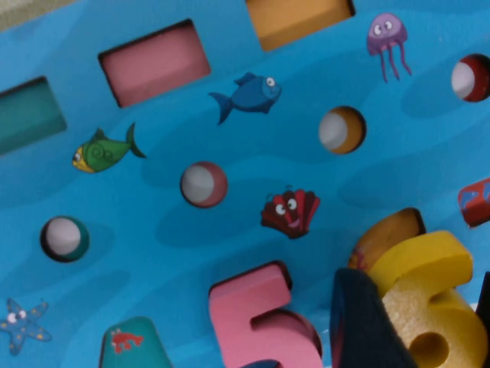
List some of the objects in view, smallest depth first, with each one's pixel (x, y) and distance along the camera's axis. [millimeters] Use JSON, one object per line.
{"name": "pink number five", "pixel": [247, 330], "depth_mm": 121}
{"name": "blue puzzle board", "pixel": [290, 153], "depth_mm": 124}
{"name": "red puzzle piece", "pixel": [474, 199], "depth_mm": 128}

